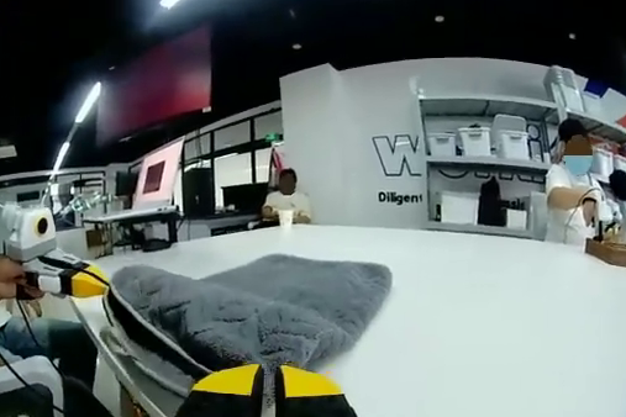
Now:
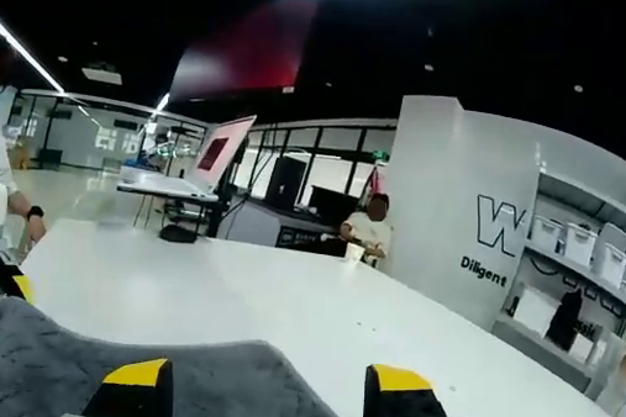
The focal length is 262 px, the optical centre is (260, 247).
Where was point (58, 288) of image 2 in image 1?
hidden
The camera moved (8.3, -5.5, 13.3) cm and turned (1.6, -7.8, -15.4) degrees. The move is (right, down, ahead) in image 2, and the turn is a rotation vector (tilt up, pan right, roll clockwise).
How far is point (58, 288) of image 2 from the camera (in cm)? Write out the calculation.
In image 1: hidden, so can't triangulate
Depth ≈ 32.4 cm
